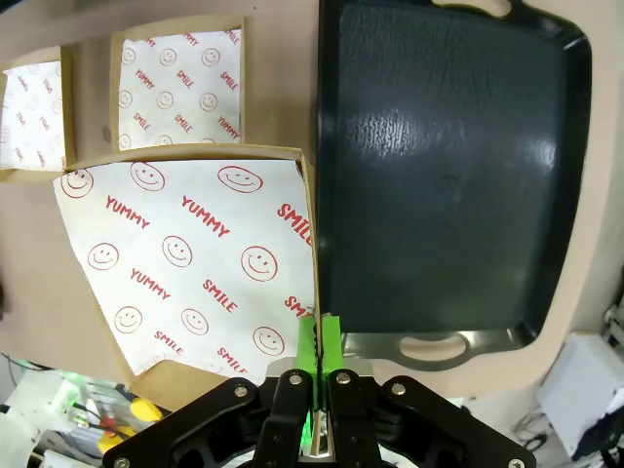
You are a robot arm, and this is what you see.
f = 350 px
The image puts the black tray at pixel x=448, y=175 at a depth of 0.327 metres.
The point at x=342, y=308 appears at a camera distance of 0.385 metres.
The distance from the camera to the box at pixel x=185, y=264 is 0.156 metres.
